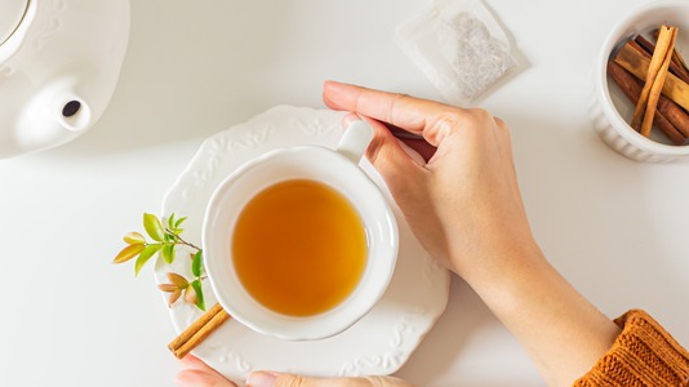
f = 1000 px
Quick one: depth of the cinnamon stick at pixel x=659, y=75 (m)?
0.514 meters
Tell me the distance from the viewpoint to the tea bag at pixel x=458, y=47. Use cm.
53.8 centimeters
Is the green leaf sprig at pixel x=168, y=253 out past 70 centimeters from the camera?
nope
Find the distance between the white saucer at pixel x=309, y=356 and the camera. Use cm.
52.3 centimeters
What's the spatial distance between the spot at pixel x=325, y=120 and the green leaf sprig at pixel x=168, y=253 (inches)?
4.3 inches
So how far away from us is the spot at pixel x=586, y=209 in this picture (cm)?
54.1 centimeters
